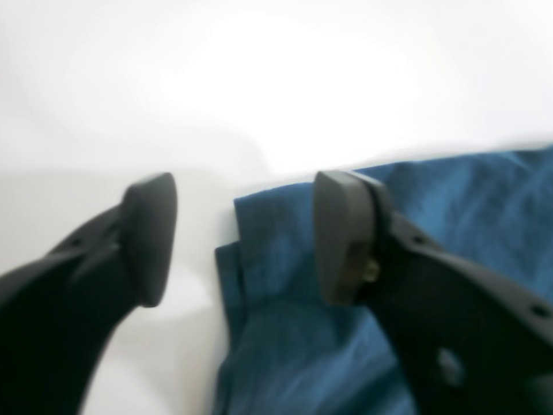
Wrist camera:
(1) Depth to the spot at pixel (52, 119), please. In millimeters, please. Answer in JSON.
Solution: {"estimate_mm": 135}
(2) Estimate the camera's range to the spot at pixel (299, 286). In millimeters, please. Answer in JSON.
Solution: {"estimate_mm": 144}
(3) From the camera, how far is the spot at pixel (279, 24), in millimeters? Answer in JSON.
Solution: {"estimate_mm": 156}
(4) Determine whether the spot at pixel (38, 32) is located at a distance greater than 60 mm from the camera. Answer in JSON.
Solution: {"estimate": true}
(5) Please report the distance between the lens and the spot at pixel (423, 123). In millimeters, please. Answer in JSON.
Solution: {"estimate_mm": 167}
